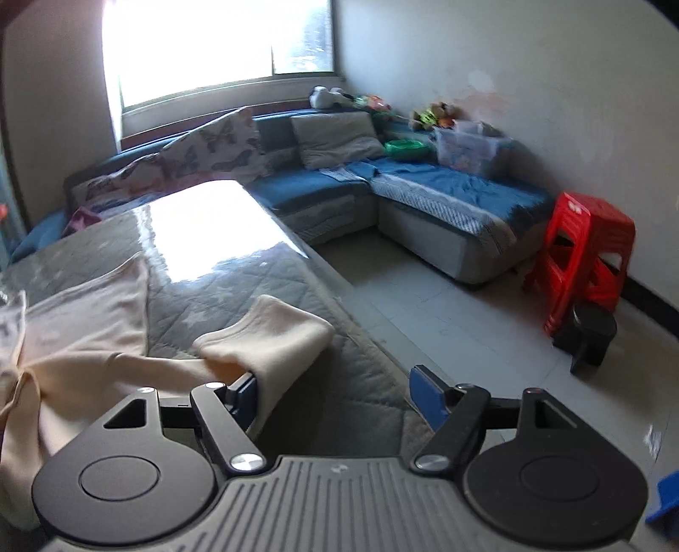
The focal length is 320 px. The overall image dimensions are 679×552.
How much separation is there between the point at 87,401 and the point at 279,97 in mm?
2898

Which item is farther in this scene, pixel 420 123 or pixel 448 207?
pixel 420 123

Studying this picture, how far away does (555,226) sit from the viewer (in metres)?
1.072

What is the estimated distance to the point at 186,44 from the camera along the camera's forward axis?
180.5 cm

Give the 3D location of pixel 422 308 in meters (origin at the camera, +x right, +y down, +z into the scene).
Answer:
(0.352, 0.071, 1.312)

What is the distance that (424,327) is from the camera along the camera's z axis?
122.5 cm

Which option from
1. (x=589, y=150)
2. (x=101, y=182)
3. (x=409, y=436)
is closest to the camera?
(x=409, y=436)

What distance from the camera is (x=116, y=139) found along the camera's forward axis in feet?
4.723

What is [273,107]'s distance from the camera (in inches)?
86.79

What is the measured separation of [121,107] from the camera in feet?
5.828

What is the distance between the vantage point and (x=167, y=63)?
1824 millimetres

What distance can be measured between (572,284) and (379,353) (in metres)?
1.132

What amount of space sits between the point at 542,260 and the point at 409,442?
135.3cm

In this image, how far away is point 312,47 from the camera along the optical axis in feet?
7.808

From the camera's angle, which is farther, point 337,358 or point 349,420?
point 337,358

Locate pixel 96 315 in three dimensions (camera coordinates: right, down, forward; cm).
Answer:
(-25.1, 2.4, 25.6)

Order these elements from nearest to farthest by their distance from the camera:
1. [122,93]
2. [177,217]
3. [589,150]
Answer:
1. [177,217]
2. [589,150]
3. [122,93]

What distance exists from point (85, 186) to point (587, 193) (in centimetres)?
280.9

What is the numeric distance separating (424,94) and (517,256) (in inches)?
56.16

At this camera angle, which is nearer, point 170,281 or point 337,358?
point 337,358

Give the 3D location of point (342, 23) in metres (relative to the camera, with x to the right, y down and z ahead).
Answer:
(0.032, -2.574, 2.225)

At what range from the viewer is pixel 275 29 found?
210.3 cm

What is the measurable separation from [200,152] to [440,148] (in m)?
1.444
